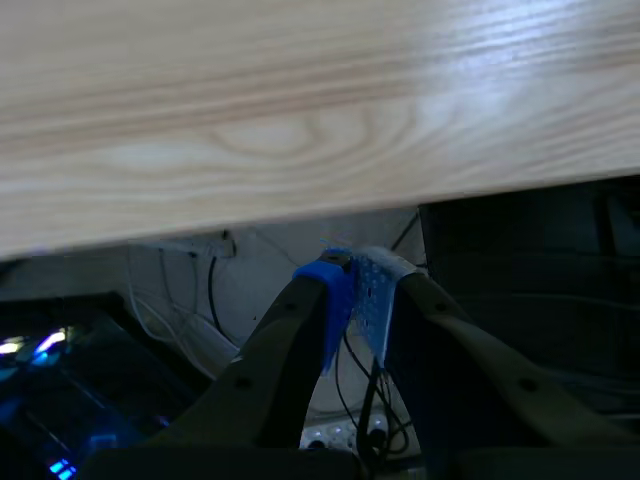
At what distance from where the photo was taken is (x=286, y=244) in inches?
35.32

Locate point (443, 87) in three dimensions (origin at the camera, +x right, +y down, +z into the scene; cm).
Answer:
(4.3, -5.8, 14.0)

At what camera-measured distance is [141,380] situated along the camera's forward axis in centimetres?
79.6

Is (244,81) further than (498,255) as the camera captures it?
No

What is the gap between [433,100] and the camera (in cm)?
14.0

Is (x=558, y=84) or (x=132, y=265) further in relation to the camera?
(x=132, y=265)

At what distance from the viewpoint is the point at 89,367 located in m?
0.796

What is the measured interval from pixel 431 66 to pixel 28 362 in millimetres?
875

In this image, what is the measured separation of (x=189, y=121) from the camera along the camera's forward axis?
0.146 m

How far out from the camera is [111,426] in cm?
67.4

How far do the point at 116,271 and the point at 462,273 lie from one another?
838mm

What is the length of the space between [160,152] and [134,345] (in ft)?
2.516

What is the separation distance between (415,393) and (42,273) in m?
1.103

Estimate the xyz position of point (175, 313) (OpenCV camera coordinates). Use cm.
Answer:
(-34.3, 15.3, 91.3)

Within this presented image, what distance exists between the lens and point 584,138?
136 millimetres

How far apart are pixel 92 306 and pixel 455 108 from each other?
0.872m

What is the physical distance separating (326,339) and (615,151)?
0.119m

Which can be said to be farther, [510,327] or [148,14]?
[510,327]

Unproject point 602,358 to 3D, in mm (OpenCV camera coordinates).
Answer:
(253, 100, 352)

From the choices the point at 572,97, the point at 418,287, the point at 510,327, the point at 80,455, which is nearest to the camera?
the point at 418,287

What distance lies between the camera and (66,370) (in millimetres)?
722

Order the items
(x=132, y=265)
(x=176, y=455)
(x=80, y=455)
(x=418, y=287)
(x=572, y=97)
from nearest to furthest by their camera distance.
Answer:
1. (x=176, y=455)
2. (x=418, y=287)
3. (x=572, y=97)
4. (x=80, y=455)
5. (x=132, y=265)

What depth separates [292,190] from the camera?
0.143 m
